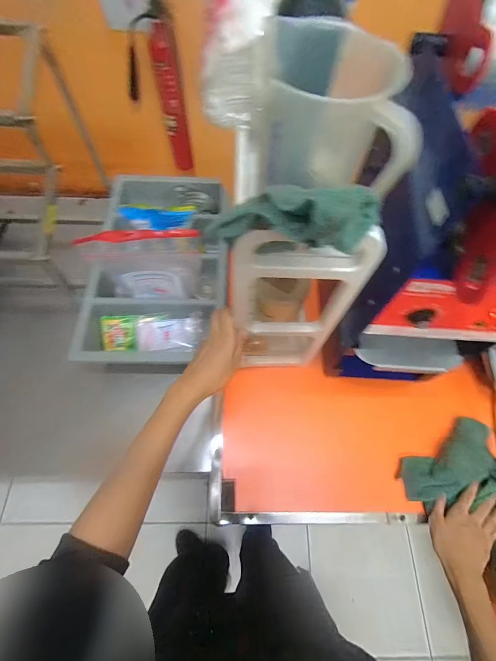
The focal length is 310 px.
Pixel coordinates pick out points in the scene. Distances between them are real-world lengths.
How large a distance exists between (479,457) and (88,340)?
73.8cm

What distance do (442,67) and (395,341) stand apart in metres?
0.356

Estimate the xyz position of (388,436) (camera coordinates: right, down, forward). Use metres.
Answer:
(0.331, 0.251, 0.737)

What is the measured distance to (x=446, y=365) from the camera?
0.512 m

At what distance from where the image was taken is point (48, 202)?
0.525 meters

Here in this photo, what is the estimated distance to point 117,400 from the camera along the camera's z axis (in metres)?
0.854

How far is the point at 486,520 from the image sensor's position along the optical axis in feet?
1.638

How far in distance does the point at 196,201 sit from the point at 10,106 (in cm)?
47.7

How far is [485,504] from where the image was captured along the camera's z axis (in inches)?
20.00

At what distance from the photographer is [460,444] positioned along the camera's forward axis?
0.532m

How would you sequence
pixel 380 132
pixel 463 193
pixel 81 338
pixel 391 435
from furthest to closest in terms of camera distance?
pixel 391 435 → pixel 81 338 → pixel 463 193 → pixel 380 132

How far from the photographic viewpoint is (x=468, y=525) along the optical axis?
1.613 ft

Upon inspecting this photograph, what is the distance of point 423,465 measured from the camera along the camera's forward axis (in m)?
0.531

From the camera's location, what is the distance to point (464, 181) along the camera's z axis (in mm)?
278

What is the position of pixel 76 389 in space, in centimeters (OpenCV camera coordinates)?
(-42.6, 14.7, 77.5)

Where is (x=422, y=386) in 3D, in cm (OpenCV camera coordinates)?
(38.5, 12.3, 68.5)

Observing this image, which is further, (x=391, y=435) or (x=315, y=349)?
(x=391, y=435)

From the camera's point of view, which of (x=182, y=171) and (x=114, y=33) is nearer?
(x=114, y=33)

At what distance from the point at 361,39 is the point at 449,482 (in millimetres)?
605

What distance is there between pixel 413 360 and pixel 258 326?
27.1 centimetres

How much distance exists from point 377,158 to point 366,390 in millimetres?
597

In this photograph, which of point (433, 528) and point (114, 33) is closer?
point (433, 528)

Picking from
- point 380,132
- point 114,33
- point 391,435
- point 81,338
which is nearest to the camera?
point 380,132
